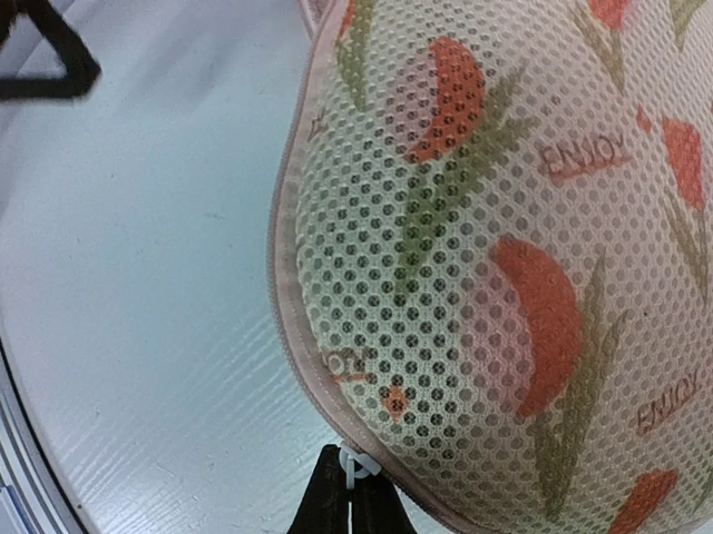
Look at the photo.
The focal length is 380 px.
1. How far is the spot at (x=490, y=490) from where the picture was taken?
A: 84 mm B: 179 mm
A
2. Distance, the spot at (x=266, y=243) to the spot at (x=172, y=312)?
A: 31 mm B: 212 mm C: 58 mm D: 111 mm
C
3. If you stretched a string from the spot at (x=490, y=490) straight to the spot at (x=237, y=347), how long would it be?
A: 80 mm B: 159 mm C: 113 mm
C
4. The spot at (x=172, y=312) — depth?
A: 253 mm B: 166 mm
B
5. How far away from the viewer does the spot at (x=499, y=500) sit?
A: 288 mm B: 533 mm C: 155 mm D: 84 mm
D
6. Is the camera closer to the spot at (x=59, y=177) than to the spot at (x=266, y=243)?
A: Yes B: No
B
